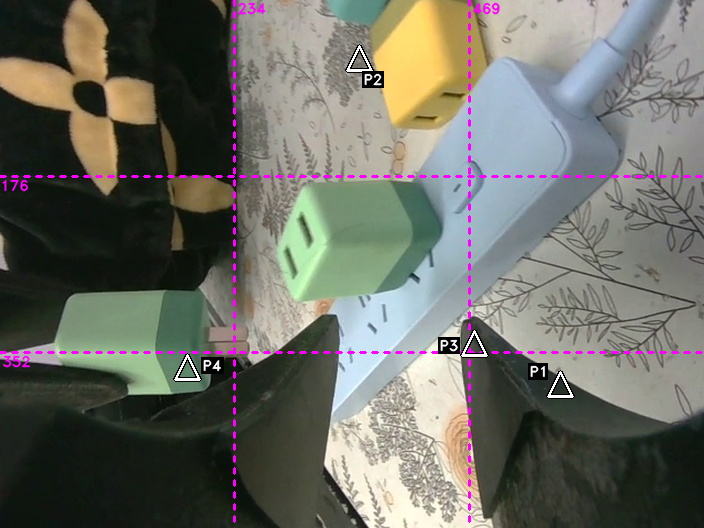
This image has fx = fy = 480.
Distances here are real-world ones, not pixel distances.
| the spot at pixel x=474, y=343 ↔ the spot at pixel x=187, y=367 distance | 11.1 cm. |
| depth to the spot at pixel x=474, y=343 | 11.6 cm. |
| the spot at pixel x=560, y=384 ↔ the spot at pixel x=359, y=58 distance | 22.2 cm. |
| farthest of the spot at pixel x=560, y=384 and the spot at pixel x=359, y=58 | The spot at pixel x=359, y=58. |
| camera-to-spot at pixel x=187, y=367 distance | 17.8 cm. |
